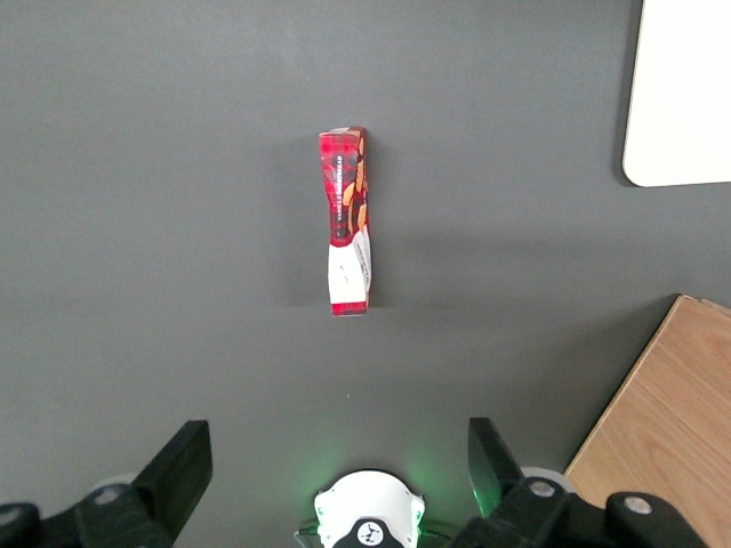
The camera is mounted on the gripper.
Which of these is closer to the viewer: the spot at (294, 351) or the spot at (553, 531)?
=> the spot at (553, 531)
Checking: how far is the spot at (312, 56) from my camera right now?
=> roughly 0.523 m
Distance of the spot at (308, 273) relative to the spot at (312, 56)?
=> roughly 0.274 m
Any idea how far the spot at (553, 531) is from the spot at (695, 247)?
=> roughly 0.656 m
